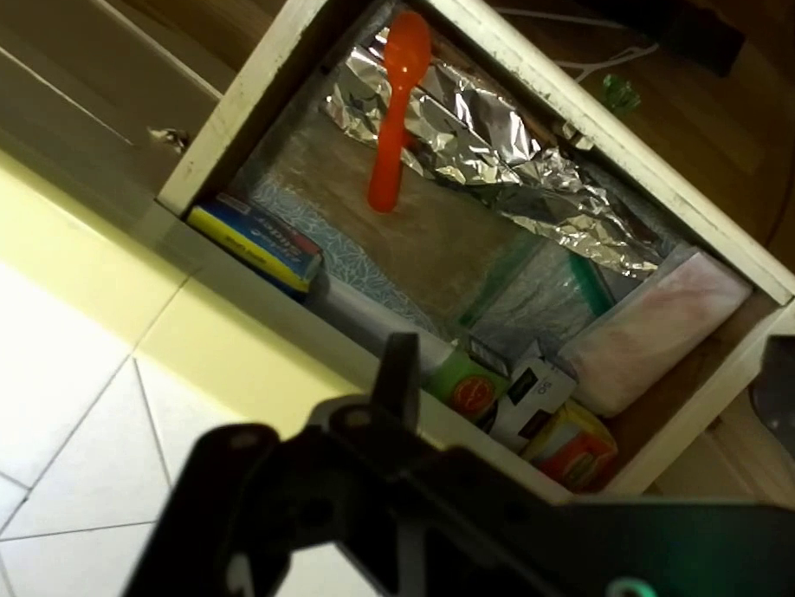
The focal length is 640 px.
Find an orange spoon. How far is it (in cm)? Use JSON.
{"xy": [410, 36], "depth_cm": 43.6}
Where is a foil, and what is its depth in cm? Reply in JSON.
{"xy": [475, 149], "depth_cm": 48.5}
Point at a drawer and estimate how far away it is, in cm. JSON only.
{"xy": [313, 32], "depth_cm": 43.0}
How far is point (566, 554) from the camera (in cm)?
7.5
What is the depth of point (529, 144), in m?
0.499
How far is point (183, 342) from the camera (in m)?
0.333
